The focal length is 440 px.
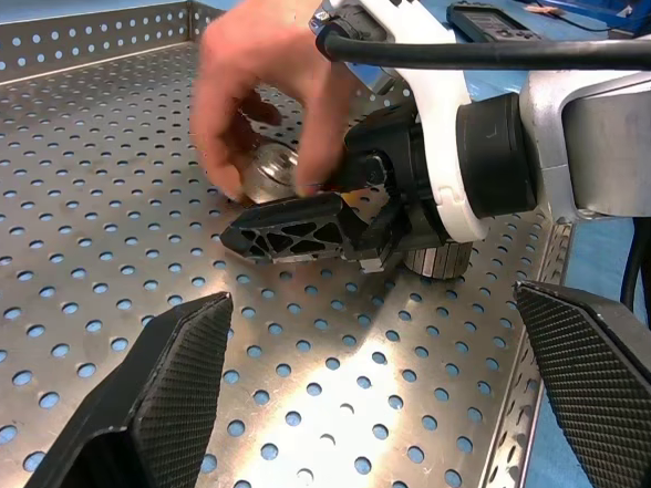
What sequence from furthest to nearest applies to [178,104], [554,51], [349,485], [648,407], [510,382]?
[178,104], [510,382], [349,485], [554,51], [648,407]

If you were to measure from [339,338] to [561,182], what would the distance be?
10.9 centimetres

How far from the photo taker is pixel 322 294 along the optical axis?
0.213 meters

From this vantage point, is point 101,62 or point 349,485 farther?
point 101,62

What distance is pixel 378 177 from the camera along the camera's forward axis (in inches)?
7.35

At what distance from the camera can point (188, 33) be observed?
448 millimetres

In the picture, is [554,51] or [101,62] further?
[101,62]

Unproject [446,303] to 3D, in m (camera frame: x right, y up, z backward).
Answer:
(0.062, -0.031, -0.222)

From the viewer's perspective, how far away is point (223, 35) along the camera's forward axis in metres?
0.203

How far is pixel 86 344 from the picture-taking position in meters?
0.174

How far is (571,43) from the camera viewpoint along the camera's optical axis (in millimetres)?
100

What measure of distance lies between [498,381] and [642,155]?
11.1cm

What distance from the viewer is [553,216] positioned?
152 millimetres

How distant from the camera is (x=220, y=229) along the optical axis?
9.35 inches

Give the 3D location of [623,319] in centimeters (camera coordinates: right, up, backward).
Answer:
(5.1, -1.3, -7.3)

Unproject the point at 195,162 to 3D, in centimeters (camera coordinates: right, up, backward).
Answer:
(-8.4, 5.3, -28.5)

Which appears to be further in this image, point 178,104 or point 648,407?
point 178,104

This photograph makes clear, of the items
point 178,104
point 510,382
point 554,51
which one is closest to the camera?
point 554,51

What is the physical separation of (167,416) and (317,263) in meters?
0.163

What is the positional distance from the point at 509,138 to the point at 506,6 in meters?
0.877

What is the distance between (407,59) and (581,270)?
0.204 m

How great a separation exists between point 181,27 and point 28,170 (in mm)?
260

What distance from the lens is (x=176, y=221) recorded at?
235 millimetres
